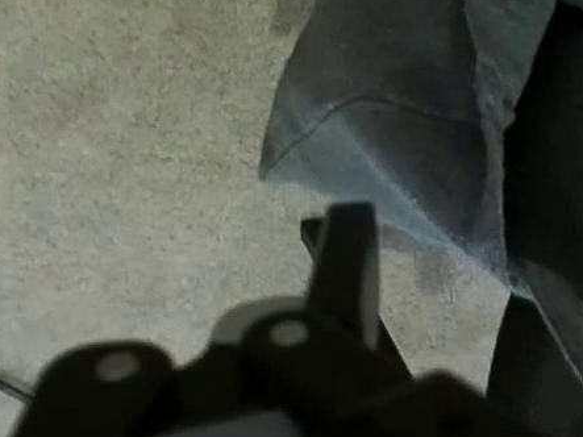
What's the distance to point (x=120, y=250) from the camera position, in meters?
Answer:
Looks like 1.057 meters.
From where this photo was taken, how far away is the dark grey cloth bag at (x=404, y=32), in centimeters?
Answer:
Depth: 51.5 centimeters.
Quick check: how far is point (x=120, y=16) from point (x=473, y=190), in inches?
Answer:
About 24.4 inches apart.
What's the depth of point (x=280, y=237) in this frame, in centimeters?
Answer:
Maybe 107.2 centimeters.
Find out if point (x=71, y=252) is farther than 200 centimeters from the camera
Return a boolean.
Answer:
False
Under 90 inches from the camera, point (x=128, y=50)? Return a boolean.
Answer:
True
